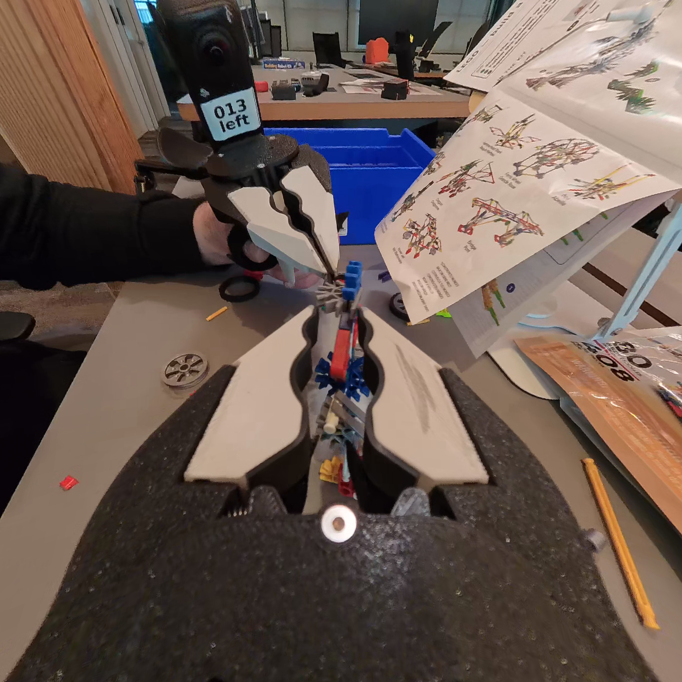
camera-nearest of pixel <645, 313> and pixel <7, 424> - Pixel <7, 424>.
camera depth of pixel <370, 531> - 5.0cm.
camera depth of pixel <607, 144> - 16.7cm.
